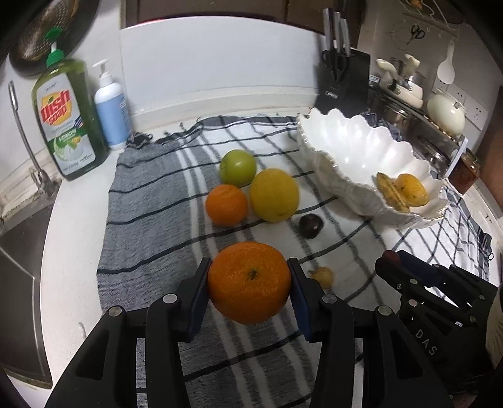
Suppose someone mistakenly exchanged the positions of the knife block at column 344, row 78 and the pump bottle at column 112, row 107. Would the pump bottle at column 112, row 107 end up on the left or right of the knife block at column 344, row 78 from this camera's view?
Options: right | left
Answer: right
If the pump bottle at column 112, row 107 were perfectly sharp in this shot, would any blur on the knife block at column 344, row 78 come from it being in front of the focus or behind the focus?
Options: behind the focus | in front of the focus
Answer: behind the focus
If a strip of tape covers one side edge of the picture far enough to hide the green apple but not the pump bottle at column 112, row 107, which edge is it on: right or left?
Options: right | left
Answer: right
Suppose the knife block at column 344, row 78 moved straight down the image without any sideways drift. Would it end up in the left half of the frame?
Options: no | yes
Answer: no
